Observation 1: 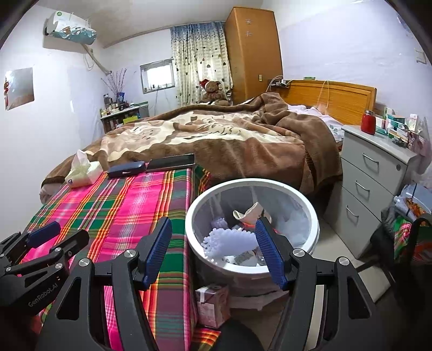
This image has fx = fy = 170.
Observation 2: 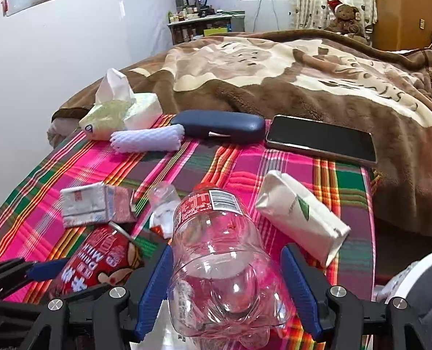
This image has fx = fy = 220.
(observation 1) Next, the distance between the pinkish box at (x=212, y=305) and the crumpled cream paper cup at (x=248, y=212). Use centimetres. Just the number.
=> 19.6
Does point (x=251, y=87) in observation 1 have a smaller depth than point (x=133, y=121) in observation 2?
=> no
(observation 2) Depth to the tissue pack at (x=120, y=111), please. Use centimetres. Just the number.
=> 34.0
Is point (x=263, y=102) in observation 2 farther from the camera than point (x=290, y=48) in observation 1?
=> no
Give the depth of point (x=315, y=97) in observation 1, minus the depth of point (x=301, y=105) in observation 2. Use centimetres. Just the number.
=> 68.2
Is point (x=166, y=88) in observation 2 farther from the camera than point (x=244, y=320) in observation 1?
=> yes
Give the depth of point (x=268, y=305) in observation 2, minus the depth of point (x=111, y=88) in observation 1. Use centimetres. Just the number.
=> -208.4
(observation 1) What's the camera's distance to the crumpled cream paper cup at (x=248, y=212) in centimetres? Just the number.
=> 33.1
